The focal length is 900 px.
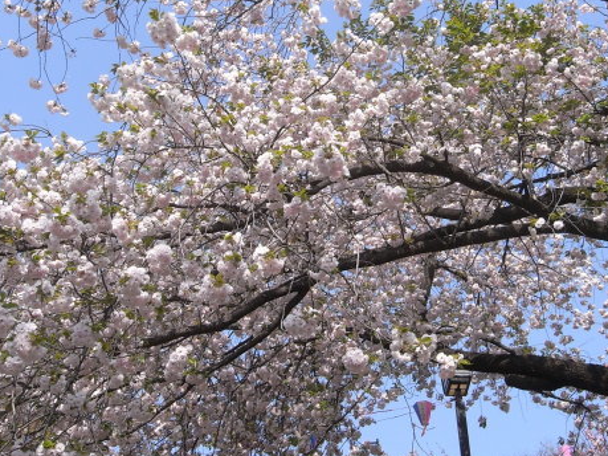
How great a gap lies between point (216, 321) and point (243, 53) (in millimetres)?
2646

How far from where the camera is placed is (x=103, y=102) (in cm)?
597

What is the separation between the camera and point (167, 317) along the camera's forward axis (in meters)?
6.42

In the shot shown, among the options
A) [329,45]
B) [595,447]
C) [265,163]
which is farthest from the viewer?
[595,447]

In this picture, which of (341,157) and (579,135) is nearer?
(341,157)

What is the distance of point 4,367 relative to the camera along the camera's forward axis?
5526 mm

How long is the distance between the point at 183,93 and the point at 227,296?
1.37 m

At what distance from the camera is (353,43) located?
6.74m

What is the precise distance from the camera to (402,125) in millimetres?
7097

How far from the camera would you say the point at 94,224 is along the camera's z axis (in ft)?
18.6

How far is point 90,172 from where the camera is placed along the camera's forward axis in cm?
580

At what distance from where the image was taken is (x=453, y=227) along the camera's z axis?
23.8 ft

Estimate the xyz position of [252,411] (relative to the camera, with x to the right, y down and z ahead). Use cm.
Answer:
(-45, 161, 825)

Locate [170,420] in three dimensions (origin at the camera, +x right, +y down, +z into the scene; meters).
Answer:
(-1.08, 1.56, 7.65)

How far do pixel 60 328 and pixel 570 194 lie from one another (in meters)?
3.95

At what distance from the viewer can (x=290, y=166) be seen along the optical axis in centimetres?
561

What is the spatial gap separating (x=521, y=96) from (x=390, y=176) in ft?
4.43

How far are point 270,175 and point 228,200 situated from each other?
789 millimetres

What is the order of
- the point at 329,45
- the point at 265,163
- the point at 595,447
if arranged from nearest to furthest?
the point at 265,163 → the point at 329,45 → the point at 595,447

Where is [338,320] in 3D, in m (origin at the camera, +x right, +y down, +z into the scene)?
(0.25, 0.64, 6.47)

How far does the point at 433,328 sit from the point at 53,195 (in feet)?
12.5

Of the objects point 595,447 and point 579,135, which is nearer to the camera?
point 579,135

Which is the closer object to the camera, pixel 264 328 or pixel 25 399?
pixel 25 399
